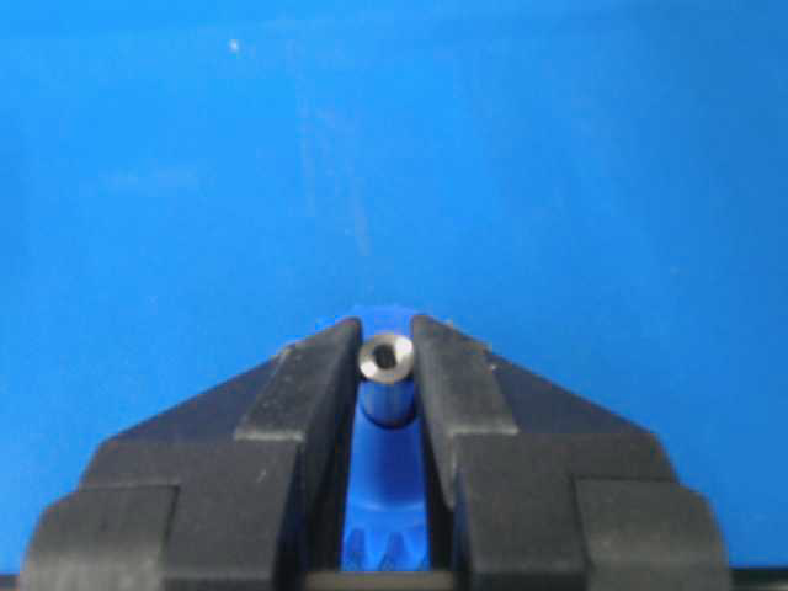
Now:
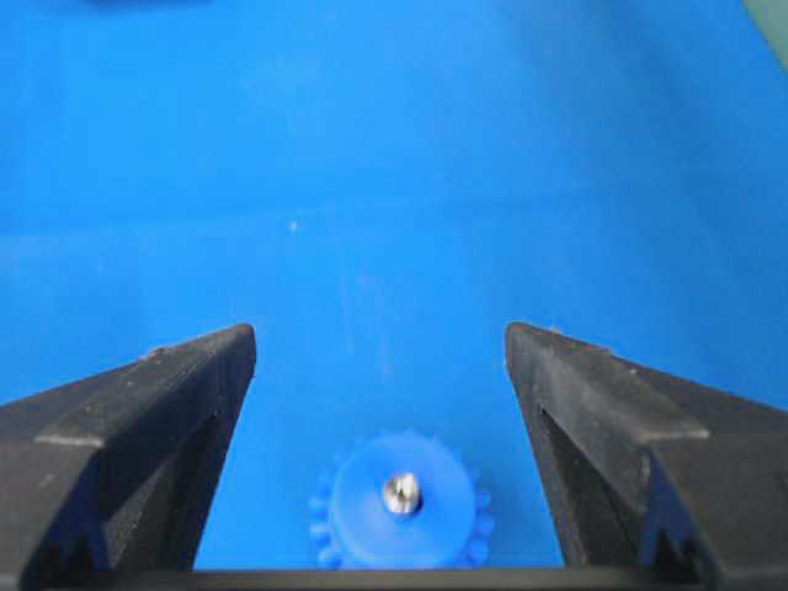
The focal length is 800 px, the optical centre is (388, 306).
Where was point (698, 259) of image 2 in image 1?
[763, 91]
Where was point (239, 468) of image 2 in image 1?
[152, 363]
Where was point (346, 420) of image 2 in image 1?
[303, 297]
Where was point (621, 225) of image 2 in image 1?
[662, 49]
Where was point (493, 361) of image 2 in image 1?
[501, 218]
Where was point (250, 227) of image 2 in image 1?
[169, 47]
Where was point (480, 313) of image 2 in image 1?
[483, 157]
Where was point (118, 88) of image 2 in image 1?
out of view
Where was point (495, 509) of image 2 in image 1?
hidden
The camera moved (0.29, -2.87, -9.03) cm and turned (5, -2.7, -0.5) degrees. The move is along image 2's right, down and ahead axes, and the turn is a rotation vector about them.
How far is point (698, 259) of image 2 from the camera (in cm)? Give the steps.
Match in image 1: (763, 91)
Lens distortion: small
With the camera's turn undone = (763, 91) rotated by (-5, 2.7, 0.5) degrees = (804, 164)
Parallax in x = 804 − 698 = 106 px
Pixels from centre = 804 − 388 = 416 px
Depth = (focal length × move right − pixels from centre × move ahead) / parallax = (800 × 0.29 − 416 × (-9.03)) / 106 = (232 − (-3756.48)) / 106 = 3988.48 / 106 = 37.6 cm
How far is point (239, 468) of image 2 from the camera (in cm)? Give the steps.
Match in image 1: (152, 363)
Lens distortion: small
With the camera's turn undone = (152, 363) rotated by (-5, 2.7, 0.5) degrees = (190, 431)
Parallax in x = 190 − 239 = -49 px
Pixels from centre = 190 − 388 = -198 px
Depth = (focal length × move right − pixels from centre × move ahead) / parallax = (800 × 0.29 − (-198) × (-9.03)) / (-49) = (232 − 1787.94) / (-49) = -1555.94 / (-49) = 31.8 cm
